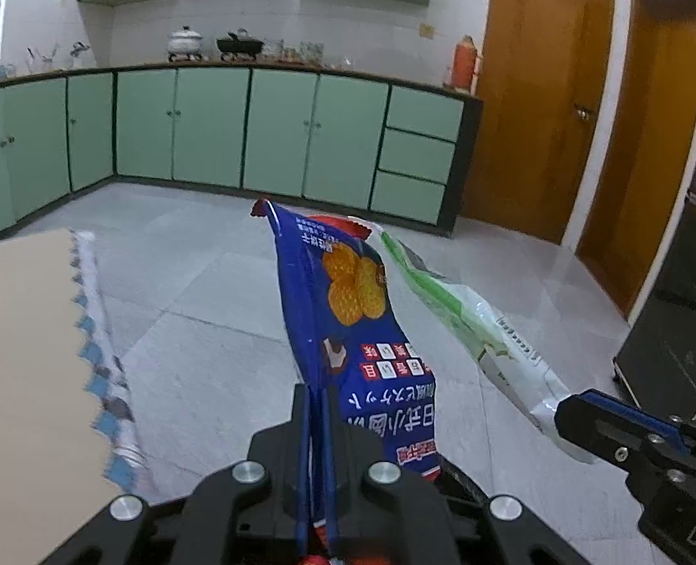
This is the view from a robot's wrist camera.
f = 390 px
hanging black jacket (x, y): No hanging black jacket in this image
